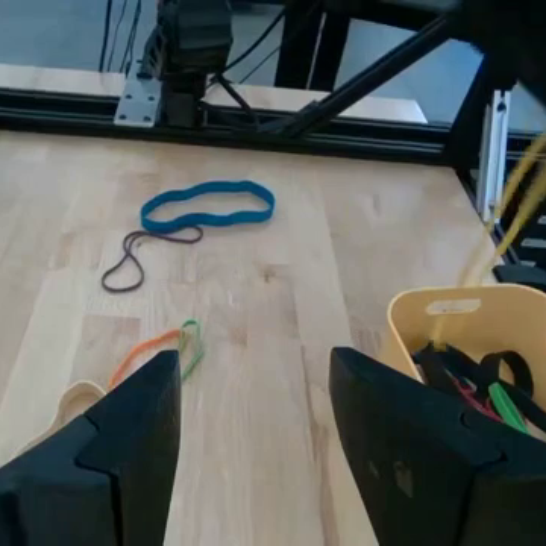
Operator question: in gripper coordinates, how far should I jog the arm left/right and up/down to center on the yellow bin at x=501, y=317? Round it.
Right by 9 inches / down by 4 inches.
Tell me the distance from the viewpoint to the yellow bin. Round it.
15 inches.
